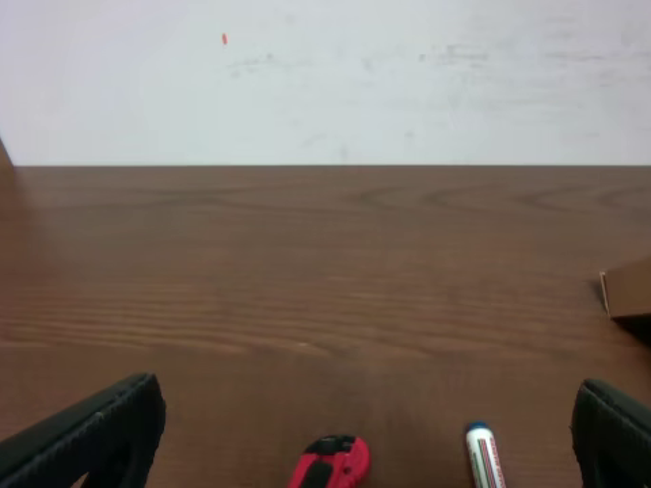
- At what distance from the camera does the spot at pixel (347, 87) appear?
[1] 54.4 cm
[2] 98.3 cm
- 1
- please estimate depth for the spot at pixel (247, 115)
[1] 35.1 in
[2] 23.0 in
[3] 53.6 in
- 2
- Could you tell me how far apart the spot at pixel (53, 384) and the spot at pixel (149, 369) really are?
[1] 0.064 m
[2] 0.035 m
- 1
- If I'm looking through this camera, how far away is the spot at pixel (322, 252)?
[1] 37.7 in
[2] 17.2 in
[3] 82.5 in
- 2
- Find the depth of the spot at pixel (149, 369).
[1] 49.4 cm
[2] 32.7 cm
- 2
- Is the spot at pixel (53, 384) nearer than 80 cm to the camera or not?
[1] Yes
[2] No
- 1
